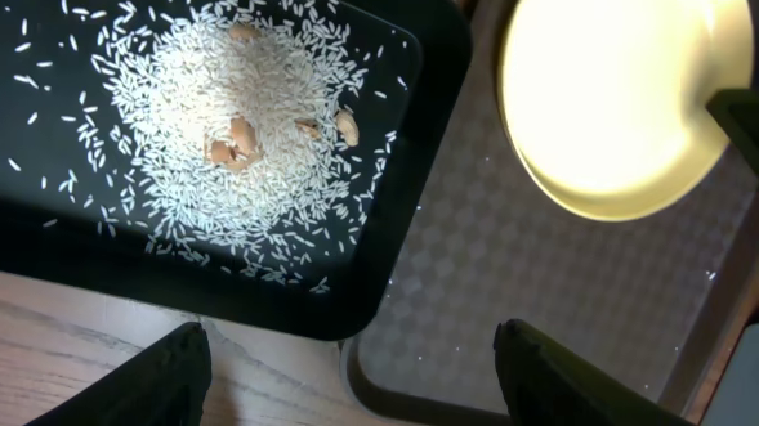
Question: Is the yellow plate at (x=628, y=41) leftward or rightward of the gripper?
Answer: right

Question: Camera-to-yellow plate range? A rough figure will do.
Answer: roughly 274 mm

